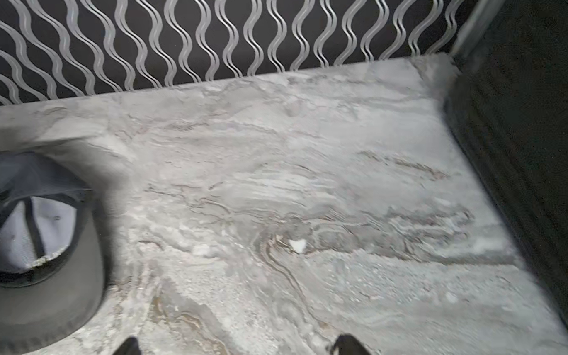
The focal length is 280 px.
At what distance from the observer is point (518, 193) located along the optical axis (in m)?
0.324

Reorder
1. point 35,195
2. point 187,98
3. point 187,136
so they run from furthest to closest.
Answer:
point 187,98 > point 187,136 > point 35,195

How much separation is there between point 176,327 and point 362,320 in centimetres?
21.8

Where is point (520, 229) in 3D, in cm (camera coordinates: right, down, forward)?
(24.7, 5.3, 33.5)

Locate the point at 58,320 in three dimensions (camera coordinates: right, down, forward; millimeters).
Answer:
(-282, 167, 302)

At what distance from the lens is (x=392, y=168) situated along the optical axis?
433 mm

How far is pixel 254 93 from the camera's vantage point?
50.6 cm

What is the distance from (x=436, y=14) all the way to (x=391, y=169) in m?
0.262

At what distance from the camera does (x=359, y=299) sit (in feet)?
1.114

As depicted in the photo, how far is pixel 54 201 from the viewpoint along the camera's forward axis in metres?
0.385

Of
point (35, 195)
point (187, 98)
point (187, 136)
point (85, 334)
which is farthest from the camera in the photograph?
point (187, 98)

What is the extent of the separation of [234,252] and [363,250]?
6.52 inches

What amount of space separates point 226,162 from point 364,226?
0.713 ft

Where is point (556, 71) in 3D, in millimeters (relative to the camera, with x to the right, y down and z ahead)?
(221, -80, 272)

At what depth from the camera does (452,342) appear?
1.058 feet

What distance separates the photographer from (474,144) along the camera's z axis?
1.223 ft

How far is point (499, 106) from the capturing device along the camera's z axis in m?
0.327

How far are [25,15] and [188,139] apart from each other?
321 millimetres

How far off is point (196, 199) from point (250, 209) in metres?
0.083

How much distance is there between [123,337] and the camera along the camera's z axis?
0.301 m

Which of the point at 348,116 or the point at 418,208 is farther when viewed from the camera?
the point at 348,116

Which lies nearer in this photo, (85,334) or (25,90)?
(85,334)
